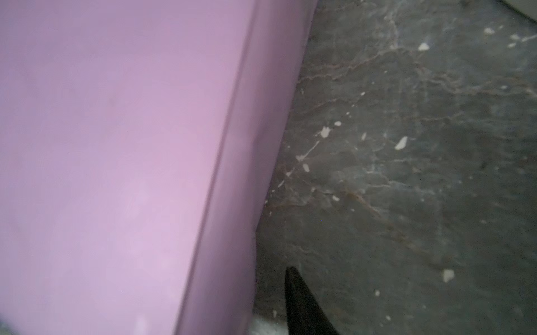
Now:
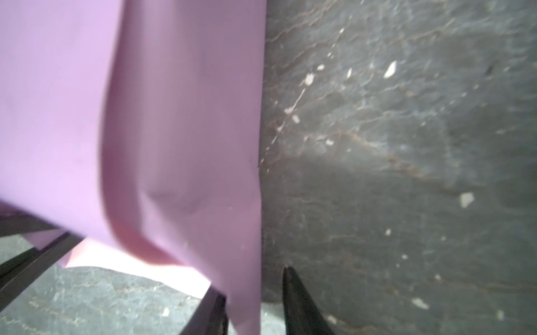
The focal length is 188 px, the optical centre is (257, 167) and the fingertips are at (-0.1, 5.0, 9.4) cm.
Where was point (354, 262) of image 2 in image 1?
[342, 316]
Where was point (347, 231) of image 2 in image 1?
[340, 287]
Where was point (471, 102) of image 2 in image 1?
[465, 190]
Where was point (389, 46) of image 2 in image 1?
[403, 121]
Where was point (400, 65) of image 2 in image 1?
[410, 141]
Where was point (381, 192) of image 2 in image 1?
[376, 255]
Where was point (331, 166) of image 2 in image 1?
[333, 222]
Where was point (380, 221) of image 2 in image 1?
[371, 282]
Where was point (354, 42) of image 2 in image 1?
[372, 107]
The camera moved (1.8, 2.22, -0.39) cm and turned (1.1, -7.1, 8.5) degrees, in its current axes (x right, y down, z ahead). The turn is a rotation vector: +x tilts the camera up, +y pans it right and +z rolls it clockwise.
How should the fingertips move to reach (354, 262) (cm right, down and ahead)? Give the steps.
Match in image 1: (342, 316)
Lens distortion: small
Corrected for the turn = (342, 316) rotated by (-1.1, 7.1, -8.5) degrees = (398, 316)
Disparity in y = 316 - 262 = 54 px
Pixels from centre = 316 - 167 = 149 px
Depth = (focal length * move down - pixels from centre * move ahead) / disparity = (188 * 2.22 - 149 * (-0.39)) / 54 = (417.36 - (-58.11)) / 54 = 475.47 / 54 = 8.8 cm
Right of the camera ≈ 4.6 cm
Down from the camera ≈ 4.2 cm
From the fingertips = (right, down, depth) - fingertips = (4.6, 4.2, 8.8) - (-0.1, 5.0, 9.4) = (4.7, -0.8, -0.6) cm
Between the fingers? maybe
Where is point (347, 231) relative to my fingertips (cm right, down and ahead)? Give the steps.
Match in image 1: (340, 287)
Lens distortion: small, but non-square pixels can throw off triangulation
Depth by eye ≈ 9.5 cm
Right of the camera ≈ 4.6 cm
Down from the camera ≈ 3.0 cm
From the fingertips = (right, down, depth) - fingertips = (4.6, 3.0, 9.5) - (-0.1, 5.0, 9.4) = (4.7, -2.0, 0.1) cm
Between the fingers? maybe
